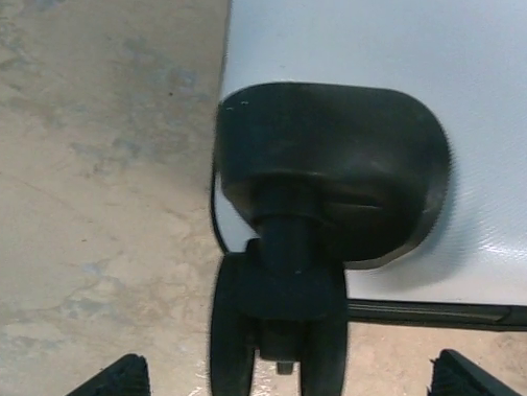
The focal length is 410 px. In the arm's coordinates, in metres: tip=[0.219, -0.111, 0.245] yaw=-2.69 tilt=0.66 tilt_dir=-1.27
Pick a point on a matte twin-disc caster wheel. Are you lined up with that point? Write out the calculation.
Matte twin-disc caster wheel: pixel (280, 344)
Spot straight below the gripper: (277, 358)
Offset right in the image: about 0.001 m
Offset up in the image: about 0.004 m
Image right, in the arm's axes = (cos(yaw), sin(yaw)) = (cos(-2.69), sin(-2.69)) = (-0.900, -0.436)
Image up, in the arm's axes = (-sin(yaw), cos(yaw)) = (0.436, -0.900)
Move = offset right * image right + offset up * image up = 0.001 * (-0.900, -0.436) + 0.004 * (0.436, -0.900) = (0.001, -0.004) m
Target = tip + move = (0.219, -0.111) + (0.001, -0.004) = (0.220, -0.115) m
Length of the move = sqrt(0.001^2 + (-0.004)^2) = 0.004 m
Lined up (within 0.02 m)? 0.004 < 0.02, so yes
